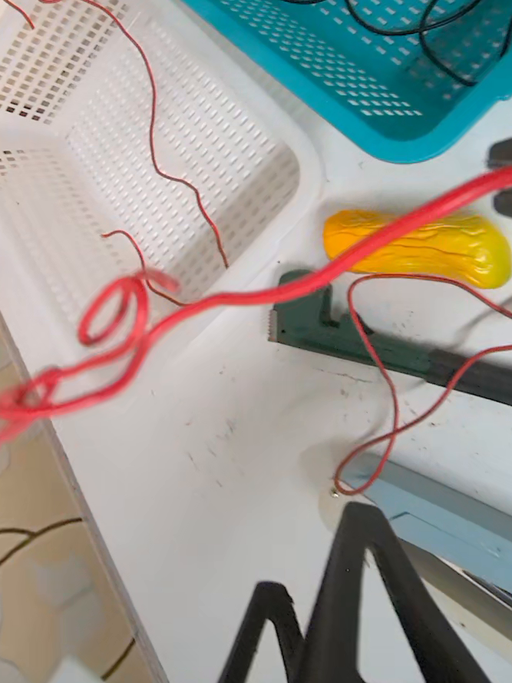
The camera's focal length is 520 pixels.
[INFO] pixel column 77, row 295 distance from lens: 46 cm
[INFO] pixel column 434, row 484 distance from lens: 41 cm
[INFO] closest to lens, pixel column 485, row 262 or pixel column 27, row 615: pixel column 485, row 262
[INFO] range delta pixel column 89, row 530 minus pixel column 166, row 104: 22 cm
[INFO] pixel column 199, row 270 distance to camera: 48 cm
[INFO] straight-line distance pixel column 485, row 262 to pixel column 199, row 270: 24 cm
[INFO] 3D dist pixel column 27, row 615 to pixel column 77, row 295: 33 cm
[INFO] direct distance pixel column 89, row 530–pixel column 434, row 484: 42 cm
